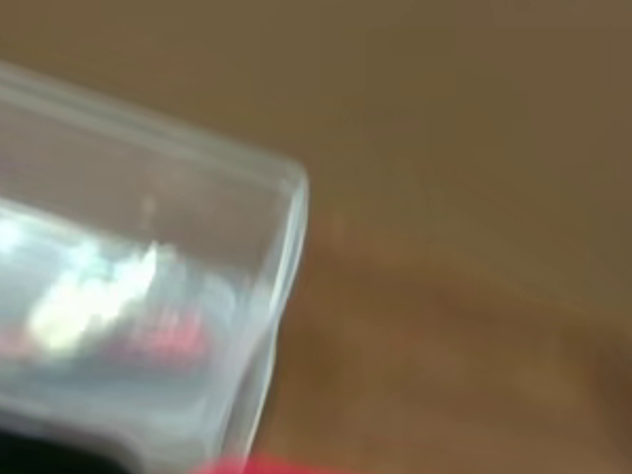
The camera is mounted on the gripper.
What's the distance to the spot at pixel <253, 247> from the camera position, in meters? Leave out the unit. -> 0.494
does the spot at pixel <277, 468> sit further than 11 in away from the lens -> Yes.
